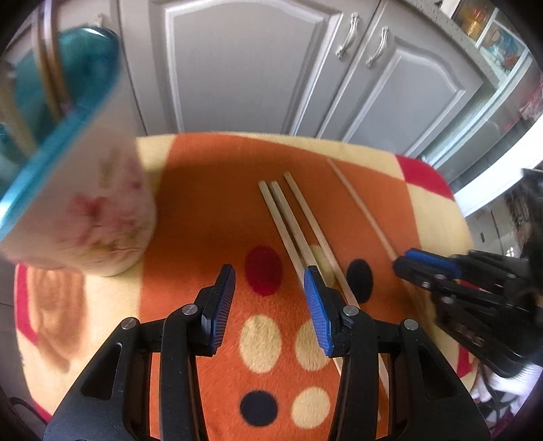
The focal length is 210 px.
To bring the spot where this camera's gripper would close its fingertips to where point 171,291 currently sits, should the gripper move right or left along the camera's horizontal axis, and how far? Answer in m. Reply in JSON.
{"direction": "left", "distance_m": 0.067}

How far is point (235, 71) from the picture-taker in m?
0.321

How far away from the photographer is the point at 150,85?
0.304 meters

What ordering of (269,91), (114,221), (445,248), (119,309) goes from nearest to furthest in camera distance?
(114,221) < (119,309) < (445,248) < (269,91)

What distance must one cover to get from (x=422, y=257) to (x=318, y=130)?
45.2cm

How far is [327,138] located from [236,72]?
0.313 m

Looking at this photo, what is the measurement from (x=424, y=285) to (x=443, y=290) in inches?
0.82

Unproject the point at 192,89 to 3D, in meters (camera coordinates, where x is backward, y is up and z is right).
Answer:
(-0.343, 0.268, -0.155)

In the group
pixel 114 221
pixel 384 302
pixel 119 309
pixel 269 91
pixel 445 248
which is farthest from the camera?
pixel 269 91

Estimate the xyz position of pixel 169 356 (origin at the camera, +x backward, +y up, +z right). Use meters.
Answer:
(-0.052, -0.044, -0.032)

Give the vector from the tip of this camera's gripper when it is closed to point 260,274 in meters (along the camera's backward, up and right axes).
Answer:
(-0.014, -0.002, -0.005)

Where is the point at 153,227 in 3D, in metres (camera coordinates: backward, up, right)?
(-0.140, -0.004, -0.086)

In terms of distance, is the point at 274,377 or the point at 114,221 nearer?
the point at 114,221

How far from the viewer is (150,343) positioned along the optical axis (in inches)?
2.50

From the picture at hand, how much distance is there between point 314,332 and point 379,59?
0.485 metres

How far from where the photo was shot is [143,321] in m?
0.115

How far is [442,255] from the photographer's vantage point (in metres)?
0.182

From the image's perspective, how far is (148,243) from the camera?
0.444 ft

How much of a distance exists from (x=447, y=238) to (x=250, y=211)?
0.804 feet

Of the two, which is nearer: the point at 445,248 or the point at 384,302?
the point at 384,302

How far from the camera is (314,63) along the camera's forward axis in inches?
12.48

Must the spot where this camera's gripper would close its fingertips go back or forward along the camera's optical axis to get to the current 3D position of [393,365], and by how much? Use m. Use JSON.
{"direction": "back", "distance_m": 0.077}

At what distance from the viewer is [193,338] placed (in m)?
0.067

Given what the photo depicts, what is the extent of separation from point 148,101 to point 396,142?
2.297ft

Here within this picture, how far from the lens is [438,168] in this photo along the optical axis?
1.907ft

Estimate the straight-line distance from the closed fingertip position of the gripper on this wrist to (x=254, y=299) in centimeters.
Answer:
2.1
